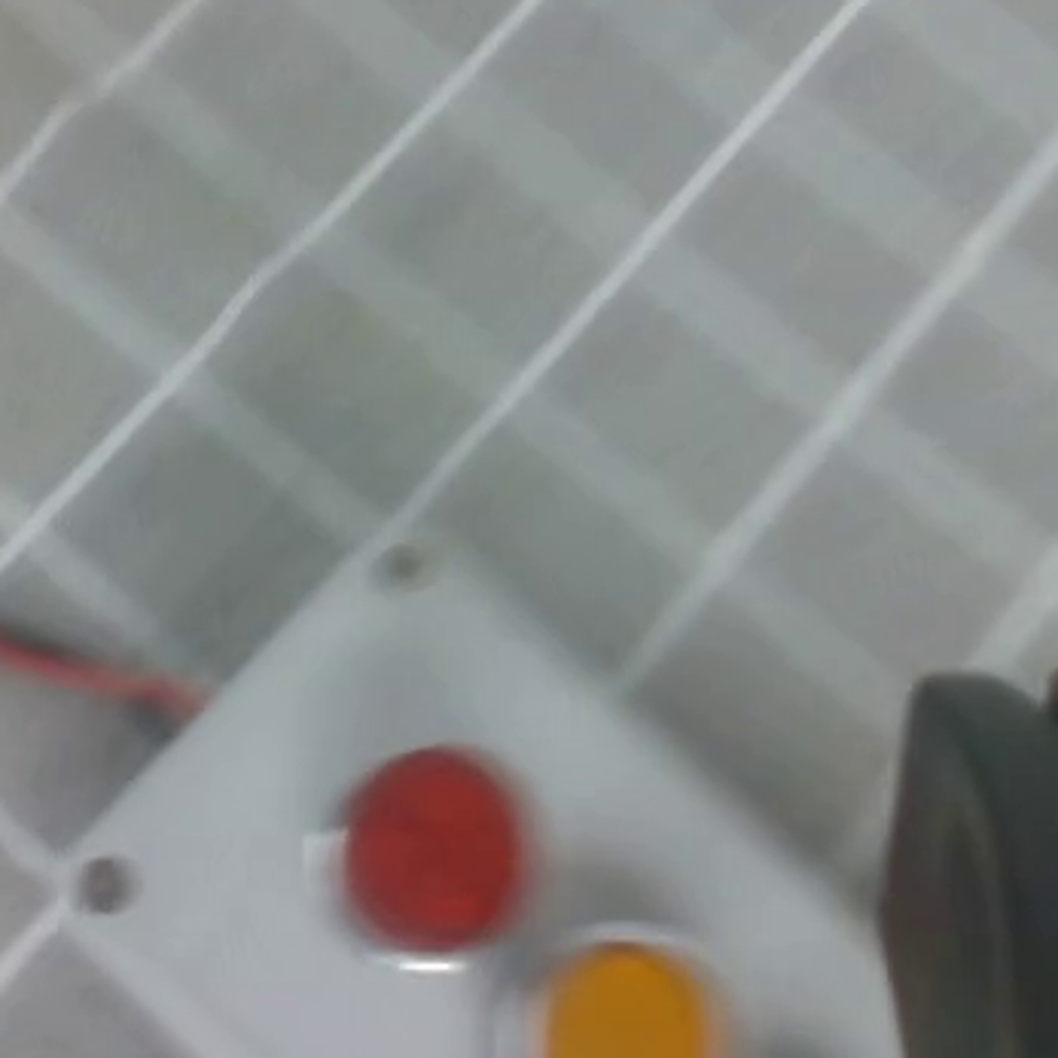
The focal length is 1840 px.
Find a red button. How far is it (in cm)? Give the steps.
Pixel: (434, 843)
Endpoints: (434, 748), (434, 952)
Apparent size = 952 - 748 = 204 px
True size ~ 2.5 cm
Distance = focal length * true size / apparent size = 1840 * 2.5 / 204 = 22.5 cm
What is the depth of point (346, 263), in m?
0.351
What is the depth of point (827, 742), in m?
0.329
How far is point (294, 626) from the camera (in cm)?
26.0
